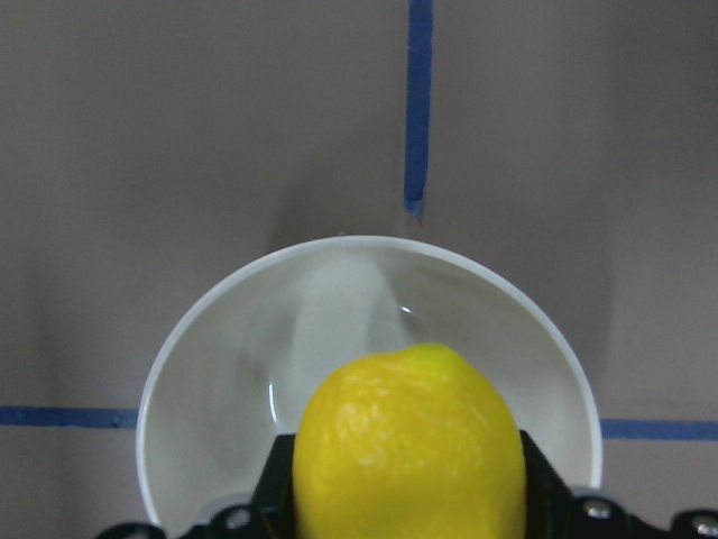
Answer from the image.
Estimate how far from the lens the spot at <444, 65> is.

21 cm or so.

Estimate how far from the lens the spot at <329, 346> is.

23 cm or so.

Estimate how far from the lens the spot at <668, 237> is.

22 cm or so.

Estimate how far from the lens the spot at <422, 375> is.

14 cm or so.

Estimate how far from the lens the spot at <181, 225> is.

23 cm or so.

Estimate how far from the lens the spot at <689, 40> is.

21 cm or so.

